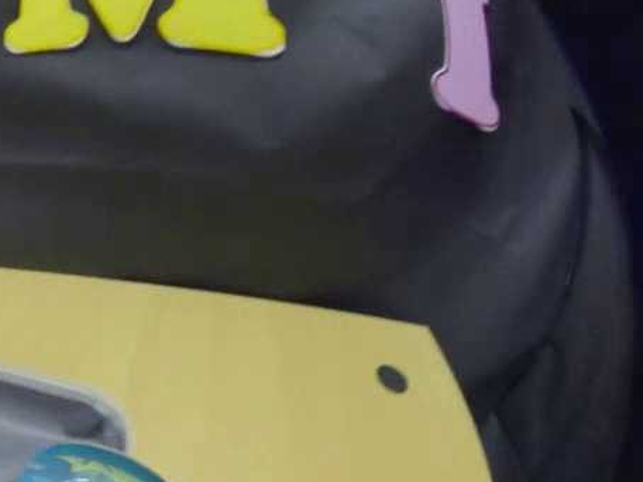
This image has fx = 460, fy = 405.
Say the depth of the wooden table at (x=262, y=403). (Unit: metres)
0.443 m.

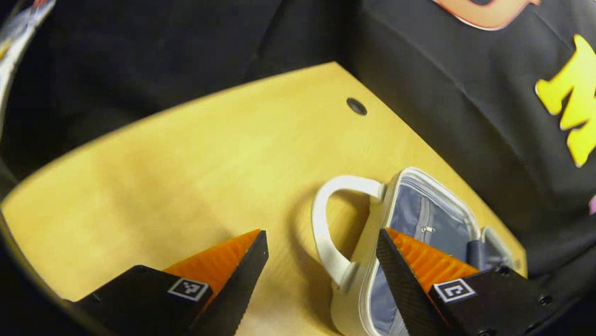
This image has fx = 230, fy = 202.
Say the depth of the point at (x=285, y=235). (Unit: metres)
0.209 m.

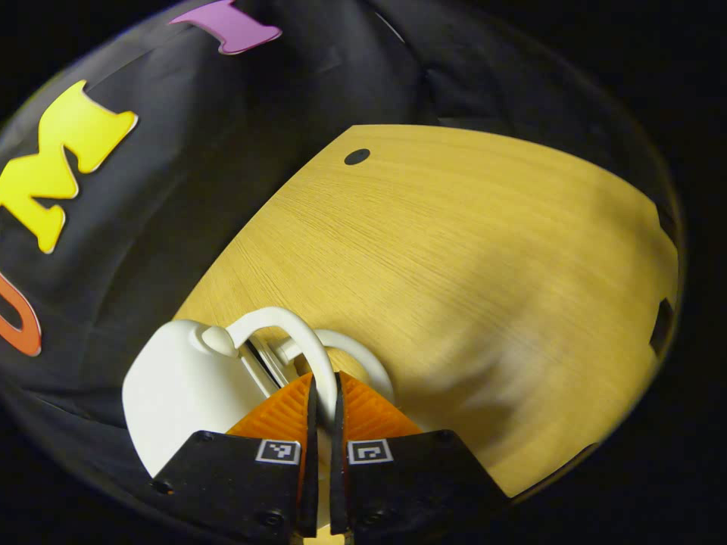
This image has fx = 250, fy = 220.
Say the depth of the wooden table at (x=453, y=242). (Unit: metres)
0.243 m.

